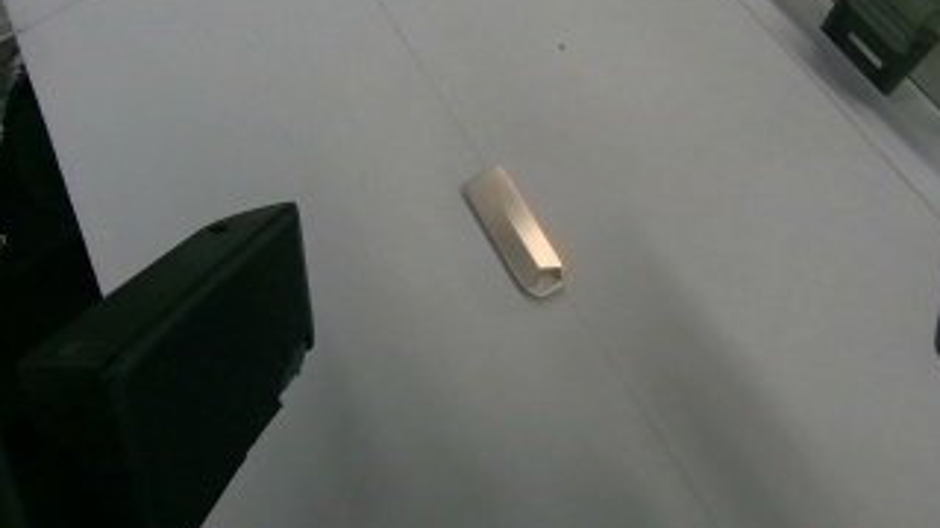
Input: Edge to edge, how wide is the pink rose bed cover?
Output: No pink rose bed cover in view, so I can't say.
Input: Give the pixel coordinates of a USB drive.
Output: 515,230
